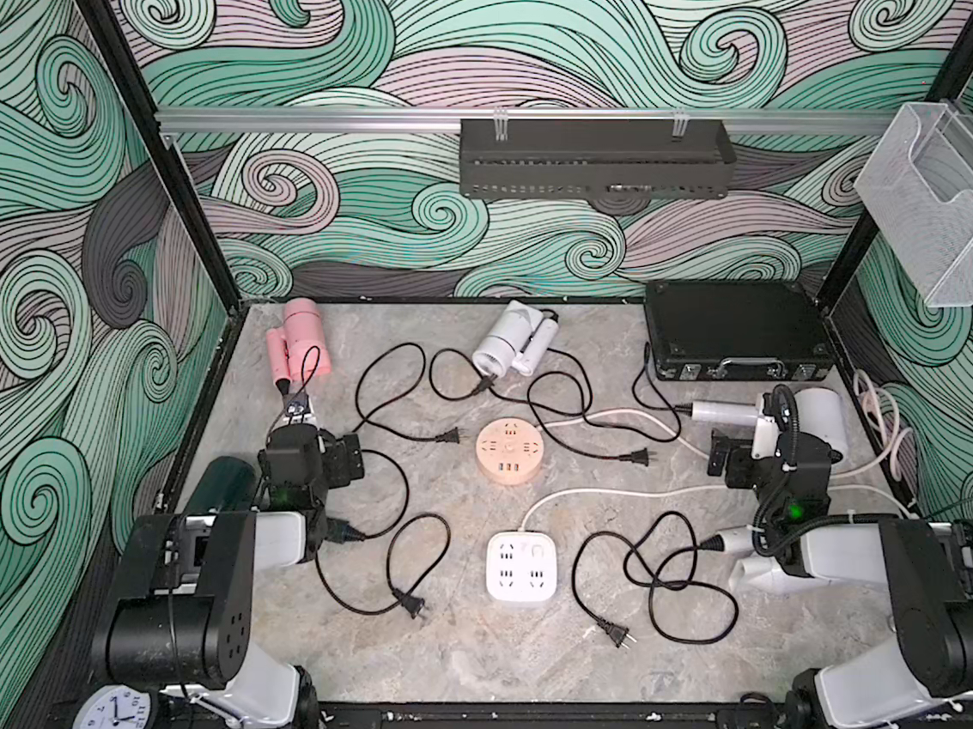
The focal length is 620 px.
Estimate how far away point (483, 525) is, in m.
0.934
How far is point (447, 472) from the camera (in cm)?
99.1
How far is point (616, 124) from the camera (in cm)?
96.5
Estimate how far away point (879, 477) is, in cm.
98.5
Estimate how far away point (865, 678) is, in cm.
58.1
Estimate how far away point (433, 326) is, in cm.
120.7
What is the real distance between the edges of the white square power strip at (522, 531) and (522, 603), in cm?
9.6
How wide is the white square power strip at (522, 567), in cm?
10.1
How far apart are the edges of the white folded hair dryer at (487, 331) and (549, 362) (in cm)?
12.2
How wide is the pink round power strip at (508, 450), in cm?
10.7
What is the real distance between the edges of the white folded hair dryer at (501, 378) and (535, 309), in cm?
15.7
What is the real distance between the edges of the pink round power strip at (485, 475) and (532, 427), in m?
0.109
